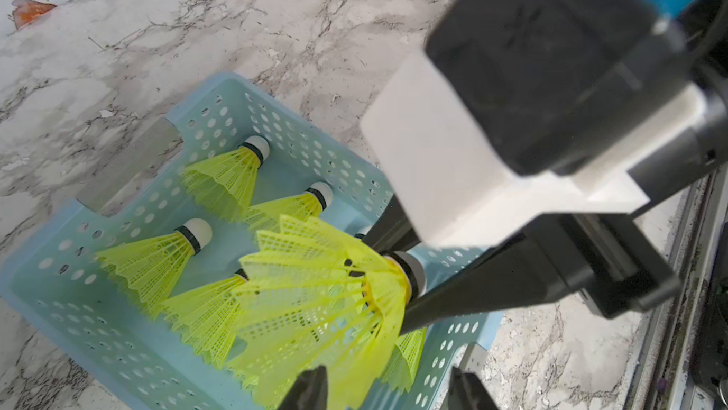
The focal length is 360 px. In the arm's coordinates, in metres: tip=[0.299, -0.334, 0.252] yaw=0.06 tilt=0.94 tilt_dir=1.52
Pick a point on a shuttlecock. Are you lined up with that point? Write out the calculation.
Shuttlecock: pixel (145, 264)
Where the gripper would land, going straight down: (342, 377)
Offset right in the picture ≈ -0.160 m
Offset up in the picture ≈ 0.074 m
Picture right, in the arm's axes = (cos(yaw), sin(yaw)) = (cos(0.06), sin(0.06)) = (0.998, 0.060)
Picture up, in the arm's axes = (-sin(yaw), cos(yaw)) = (-0.060, 0.998)
Move = offset right × picture right + offset up × picture up = -0.160 × (0.998, 0.060) + 0.074 × (-0.060, 0.998) = (-0.164, 0.064) m
Goal = tip + move = (0.299, -0.334) + (-0.164, 0.064) = (0.135, -0.270) m
Length of the move = √((-0.164)² + 0.064²) = 0.176 m
Lined up (within 0.02 m)? 0.176 ≥ 0.02, so no
